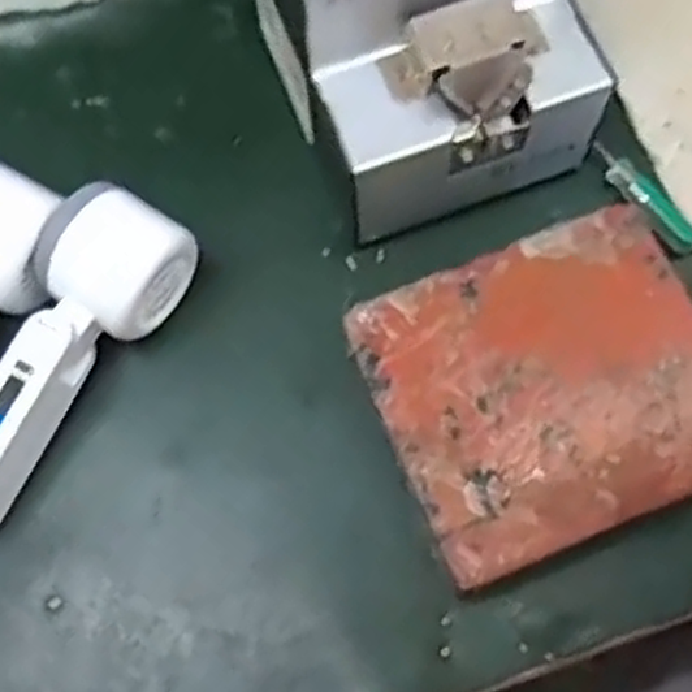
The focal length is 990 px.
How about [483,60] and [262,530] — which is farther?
[262,530]

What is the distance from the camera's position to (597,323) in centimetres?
43.7

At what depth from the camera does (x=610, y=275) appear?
0.443 metres

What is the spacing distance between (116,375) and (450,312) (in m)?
0.161

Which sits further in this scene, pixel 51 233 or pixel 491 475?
pixel 51 233

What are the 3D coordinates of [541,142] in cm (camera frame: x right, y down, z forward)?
(9.4, -9.8, 47.4)

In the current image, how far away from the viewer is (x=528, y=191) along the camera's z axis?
0.500 meters

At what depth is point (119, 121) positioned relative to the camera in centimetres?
51.6

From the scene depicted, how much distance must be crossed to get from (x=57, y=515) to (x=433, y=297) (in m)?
0.199

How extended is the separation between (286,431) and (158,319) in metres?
0.080

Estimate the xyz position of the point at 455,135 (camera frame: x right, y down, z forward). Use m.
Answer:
(0.047, -0.091, 0.424)

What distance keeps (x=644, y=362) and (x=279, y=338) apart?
0.169 meters

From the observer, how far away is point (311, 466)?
0.459 meters

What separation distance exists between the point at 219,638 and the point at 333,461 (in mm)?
92

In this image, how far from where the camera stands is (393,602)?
1.448 ft

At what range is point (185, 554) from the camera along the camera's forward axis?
45.0cm

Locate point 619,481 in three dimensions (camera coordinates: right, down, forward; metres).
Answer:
(0.113, 0.056, 0.410)

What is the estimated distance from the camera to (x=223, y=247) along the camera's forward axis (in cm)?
49.1

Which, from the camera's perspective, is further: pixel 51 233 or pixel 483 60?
pixel 51 233

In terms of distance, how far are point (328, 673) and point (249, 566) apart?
0.058m

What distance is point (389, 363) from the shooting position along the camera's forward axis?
17.08 inches
